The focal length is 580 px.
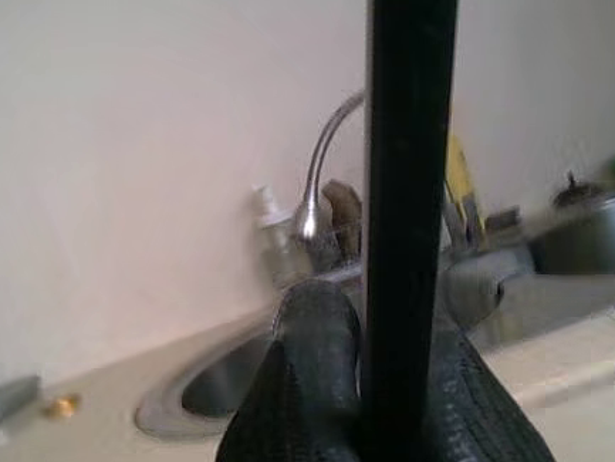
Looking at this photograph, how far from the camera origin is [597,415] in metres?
0.332

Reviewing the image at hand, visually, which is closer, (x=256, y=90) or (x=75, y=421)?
(x=75, y=421)

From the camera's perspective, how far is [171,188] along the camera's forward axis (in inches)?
35.15

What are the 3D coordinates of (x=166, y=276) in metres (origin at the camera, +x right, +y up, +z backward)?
(-0.218, -0.071, -0.903)

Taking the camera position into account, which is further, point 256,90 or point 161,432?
point 256,90

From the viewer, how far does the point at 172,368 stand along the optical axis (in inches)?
28.39

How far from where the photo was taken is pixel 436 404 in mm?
65

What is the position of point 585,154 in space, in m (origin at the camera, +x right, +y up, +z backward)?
(0.434, 0.119, -0.891)

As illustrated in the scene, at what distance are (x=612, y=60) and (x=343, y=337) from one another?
3.170 ft

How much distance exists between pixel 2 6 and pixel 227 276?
52.6cm

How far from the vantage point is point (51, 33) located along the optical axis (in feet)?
2.898

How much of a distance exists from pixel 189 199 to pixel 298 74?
9.93 inches

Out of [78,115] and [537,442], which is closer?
[537,442]

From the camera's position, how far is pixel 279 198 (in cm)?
89.3

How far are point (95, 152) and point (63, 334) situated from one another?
0.289 meters

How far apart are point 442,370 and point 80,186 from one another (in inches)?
35.59

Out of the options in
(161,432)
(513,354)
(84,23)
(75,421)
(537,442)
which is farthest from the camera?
(84,23)

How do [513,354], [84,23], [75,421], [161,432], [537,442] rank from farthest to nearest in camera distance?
[84,23] → [75,421] → [161,432] → [513,354] → [537,442]

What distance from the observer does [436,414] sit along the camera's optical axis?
64 millimetres

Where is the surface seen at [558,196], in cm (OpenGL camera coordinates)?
(38.7, 5.2, -88.0)

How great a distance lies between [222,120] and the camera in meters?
0.885

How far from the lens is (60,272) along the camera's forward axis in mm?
902

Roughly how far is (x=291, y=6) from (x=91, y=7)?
0.300m
